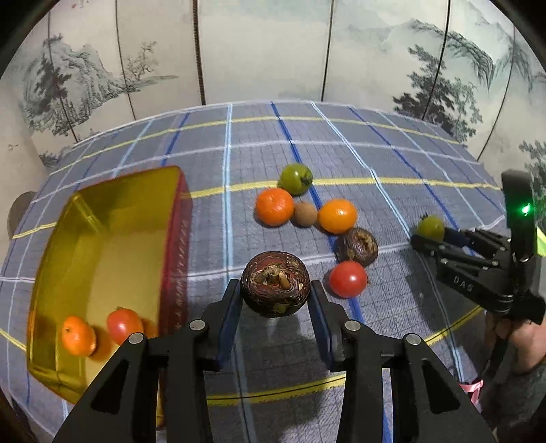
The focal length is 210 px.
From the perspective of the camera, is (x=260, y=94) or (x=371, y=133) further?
(x=260, y=94)

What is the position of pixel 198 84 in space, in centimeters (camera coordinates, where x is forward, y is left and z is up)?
(64.9, 30.0, 58.5)

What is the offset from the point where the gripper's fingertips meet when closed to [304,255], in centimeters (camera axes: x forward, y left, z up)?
(6.3, -3.0, 1.1)

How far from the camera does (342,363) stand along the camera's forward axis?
0.200ft

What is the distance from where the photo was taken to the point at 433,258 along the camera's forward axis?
19.1 centimetres

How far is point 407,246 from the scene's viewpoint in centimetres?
20.2

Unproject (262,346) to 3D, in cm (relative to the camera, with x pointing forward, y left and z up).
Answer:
(14.3, 0.9, -8.9)

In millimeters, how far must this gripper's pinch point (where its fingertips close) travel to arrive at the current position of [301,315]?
50

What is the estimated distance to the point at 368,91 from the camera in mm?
680

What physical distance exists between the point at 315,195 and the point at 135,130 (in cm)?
46.3

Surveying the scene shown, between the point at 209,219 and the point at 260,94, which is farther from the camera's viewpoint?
the point at 260,94

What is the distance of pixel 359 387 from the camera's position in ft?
0.14

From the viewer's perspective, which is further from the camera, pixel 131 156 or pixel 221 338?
pixel 131 156

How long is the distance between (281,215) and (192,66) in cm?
80.3

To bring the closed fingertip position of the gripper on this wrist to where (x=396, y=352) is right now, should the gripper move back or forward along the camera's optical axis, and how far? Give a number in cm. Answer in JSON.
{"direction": "back", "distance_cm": 7.1}

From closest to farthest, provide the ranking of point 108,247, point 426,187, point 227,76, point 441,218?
1. point 108,247
2. point 441,218
3. point 426,187
4. point 227,76

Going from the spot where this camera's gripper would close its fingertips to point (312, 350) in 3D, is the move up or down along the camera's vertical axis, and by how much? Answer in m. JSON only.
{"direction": "down", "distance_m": 0.058}

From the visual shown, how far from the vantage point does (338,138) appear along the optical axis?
344mm

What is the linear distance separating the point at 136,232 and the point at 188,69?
77.5cm

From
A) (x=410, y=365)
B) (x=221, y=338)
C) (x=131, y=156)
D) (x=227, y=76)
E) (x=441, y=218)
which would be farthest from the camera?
(x=227, y=76)

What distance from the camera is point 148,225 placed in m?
0.21

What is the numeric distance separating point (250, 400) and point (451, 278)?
7.31 inches

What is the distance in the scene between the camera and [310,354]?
0.455 ft

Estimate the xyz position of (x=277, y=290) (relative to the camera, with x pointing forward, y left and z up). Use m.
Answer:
(0.106, -0.002, -0.031)

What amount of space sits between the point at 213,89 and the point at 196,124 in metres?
0.46

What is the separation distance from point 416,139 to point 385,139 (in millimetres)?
124

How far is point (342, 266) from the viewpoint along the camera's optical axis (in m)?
0.16
